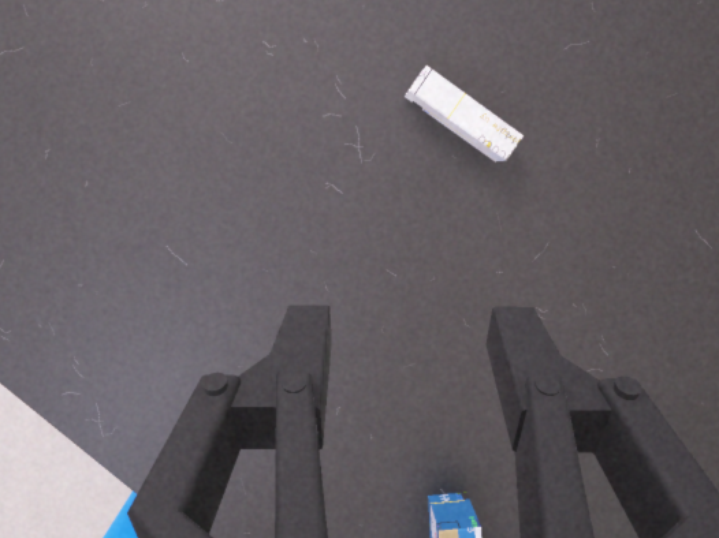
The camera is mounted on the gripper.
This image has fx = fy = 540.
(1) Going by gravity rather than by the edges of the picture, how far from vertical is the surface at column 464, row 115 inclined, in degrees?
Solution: 90
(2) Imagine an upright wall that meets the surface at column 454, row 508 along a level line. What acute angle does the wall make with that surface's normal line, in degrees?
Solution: 90
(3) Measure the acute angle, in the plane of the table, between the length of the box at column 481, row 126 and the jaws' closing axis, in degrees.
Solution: 34
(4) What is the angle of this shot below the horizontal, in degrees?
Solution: 80
